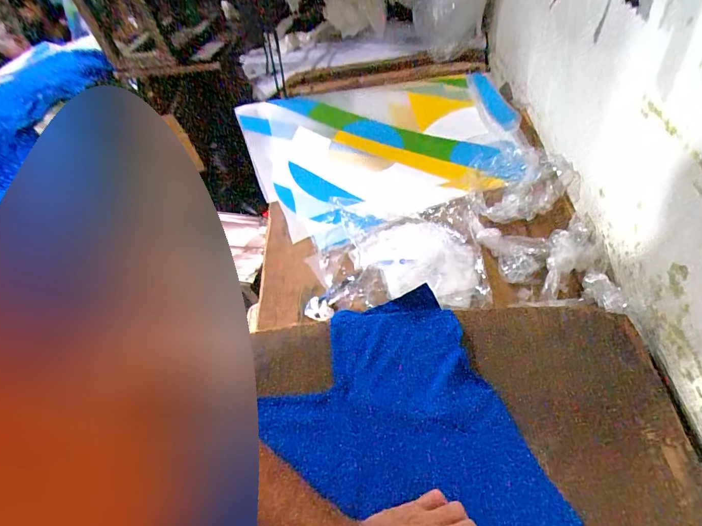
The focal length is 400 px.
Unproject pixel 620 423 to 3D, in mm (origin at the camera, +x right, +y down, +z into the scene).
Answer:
(339, 202, 469)

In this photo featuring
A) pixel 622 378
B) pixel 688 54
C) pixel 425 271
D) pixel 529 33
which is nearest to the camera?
pixel 688 54

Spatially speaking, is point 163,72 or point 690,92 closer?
point 690,92

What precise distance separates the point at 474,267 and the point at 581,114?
1.168ft

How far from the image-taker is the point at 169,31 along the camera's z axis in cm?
145.1

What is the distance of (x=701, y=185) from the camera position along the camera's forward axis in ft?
1.35

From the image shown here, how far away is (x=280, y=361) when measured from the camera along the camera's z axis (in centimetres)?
62.4

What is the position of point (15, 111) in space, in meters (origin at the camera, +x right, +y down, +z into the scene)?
(-1.011, -0.463, 1.354)

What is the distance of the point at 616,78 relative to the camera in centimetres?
59.2

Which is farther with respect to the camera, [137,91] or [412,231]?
[137,91]

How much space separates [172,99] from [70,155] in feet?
1.29

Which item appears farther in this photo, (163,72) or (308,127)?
(163,72)

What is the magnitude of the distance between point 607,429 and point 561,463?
0.246 feet

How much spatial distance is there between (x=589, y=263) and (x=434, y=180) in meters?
0.36

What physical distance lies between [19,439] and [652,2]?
839 mm

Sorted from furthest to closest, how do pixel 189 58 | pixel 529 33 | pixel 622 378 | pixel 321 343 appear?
pixel 189 58, pixel 529 33, pixel 321 343, pixel 622 378

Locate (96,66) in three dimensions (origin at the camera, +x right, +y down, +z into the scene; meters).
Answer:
(-0.891, -0.699, 1.537)

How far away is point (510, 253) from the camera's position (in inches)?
26.62

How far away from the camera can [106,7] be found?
57.26 inches

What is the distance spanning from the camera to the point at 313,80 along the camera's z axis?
120.4cm

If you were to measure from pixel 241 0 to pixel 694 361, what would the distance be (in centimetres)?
149.7

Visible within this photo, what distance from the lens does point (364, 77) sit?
1.17m

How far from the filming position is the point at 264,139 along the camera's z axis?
0.98 m
